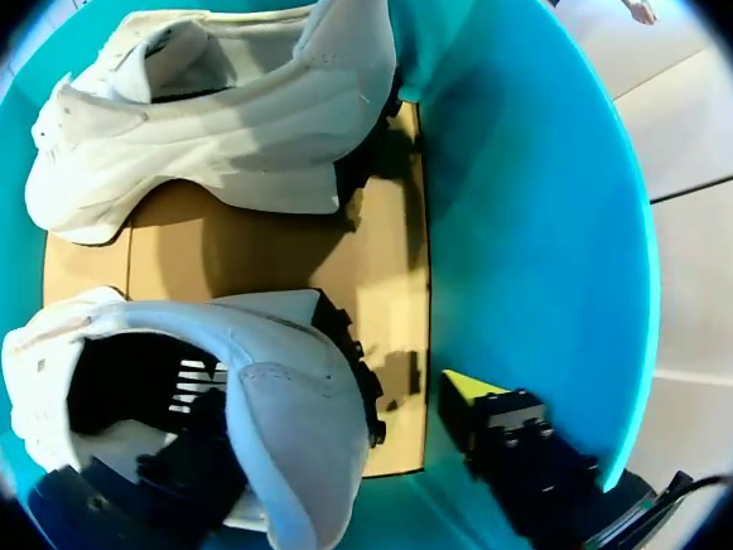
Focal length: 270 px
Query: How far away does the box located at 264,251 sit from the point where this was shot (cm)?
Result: approximately 15.1 cm
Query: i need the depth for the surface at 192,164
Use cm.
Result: approximately 9.1 cm
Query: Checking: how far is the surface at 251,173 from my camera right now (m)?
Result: approximately 0.113 m
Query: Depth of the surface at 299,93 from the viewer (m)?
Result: approximately 0.074 m
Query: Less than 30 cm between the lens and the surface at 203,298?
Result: yes
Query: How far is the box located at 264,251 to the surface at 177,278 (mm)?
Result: approximately 62 mm
